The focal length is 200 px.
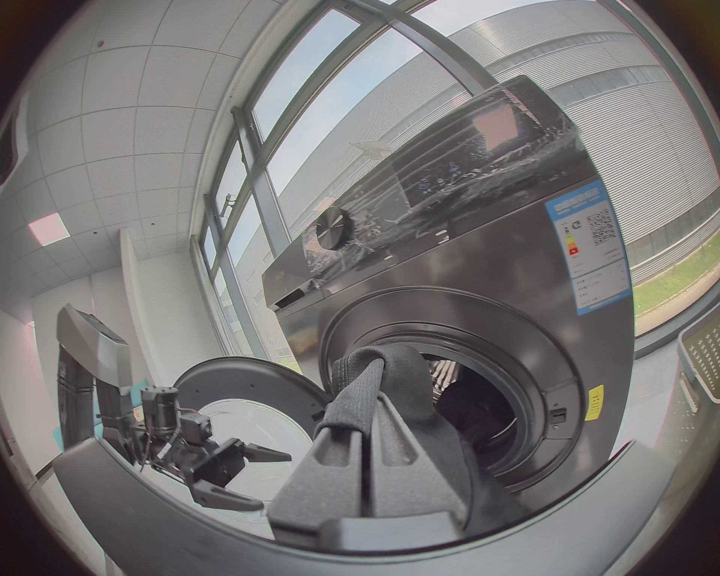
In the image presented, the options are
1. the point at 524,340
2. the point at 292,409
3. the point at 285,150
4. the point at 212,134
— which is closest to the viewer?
the point at 524,340

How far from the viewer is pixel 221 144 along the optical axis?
1659mm

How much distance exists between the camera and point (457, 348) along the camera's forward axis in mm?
209

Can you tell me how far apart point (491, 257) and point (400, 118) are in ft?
3.39

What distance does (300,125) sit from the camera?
111.6cm

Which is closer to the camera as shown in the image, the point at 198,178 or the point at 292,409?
the point at 292,409

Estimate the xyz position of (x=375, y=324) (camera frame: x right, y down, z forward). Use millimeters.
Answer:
(21, 54, 285)

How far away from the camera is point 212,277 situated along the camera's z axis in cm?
289.3

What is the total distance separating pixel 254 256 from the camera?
6.097 feet

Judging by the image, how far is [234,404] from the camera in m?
0.31

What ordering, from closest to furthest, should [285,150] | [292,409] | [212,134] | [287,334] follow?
[292,409] < [287,334] < [285,150] < [212,134]

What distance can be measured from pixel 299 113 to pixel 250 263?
59.79 inches

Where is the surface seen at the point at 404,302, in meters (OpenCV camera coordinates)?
(0.055, 0.019, 0.244)

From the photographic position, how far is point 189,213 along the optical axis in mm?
2338

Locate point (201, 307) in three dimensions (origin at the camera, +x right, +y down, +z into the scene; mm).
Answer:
(-2817, 338, 2830)

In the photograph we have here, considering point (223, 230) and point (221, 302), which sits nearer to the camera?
point (223, 230)

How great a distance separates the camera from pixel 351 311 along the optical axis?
0.999ft

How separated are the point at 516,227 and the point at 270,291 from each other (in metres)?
0.44

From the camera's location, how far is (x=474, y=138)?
137 mm

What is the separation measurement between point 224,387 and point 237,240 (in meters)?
2.25

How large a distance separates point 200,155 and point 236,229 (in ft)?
3.47

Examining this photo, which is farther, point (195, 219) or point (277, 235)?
point (195, 219)

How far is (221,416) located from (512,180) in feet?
1.88
